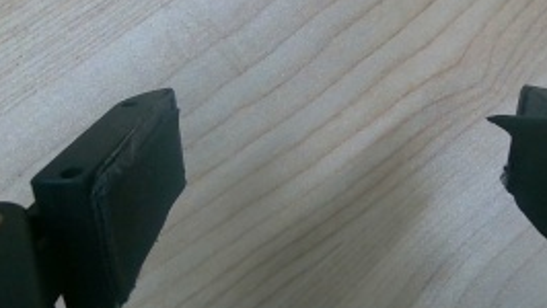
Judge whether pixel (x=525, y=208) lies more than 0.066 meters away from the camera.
yep
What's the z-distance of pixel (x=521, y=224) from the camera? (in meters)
0.123
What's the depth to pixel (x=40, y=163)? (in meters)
0.129
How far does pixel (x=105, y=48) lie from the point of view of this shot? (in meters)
0.133
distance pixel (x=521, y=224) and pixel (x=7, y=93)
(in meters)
0.151
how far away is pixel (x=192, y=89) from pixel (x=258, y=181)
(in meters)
0.033
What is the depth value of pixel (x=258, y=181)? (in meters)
0.127
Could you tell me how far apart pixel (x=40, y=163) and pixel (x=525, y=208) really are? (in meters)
0.125
